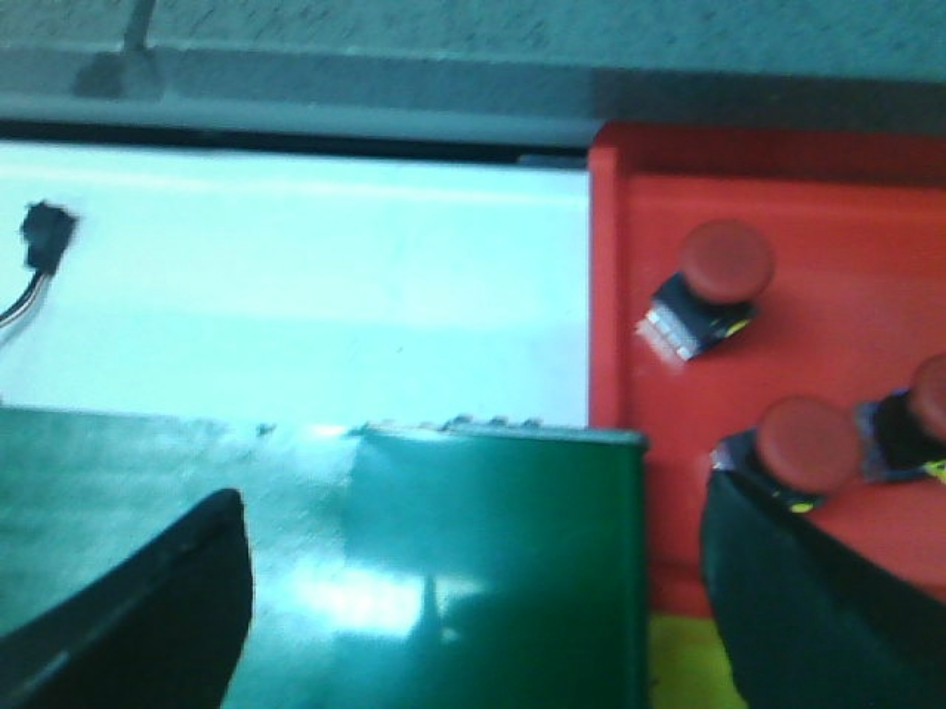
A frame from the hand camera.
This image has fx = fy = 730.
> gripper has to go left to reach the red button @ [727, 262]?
no
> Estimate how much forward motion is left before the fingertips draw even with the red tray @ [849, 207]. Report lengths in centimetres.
29.5 cm
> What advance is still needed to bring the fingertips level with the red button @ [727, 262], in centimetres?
19.5 cm
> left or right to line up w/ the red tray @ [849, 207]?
right
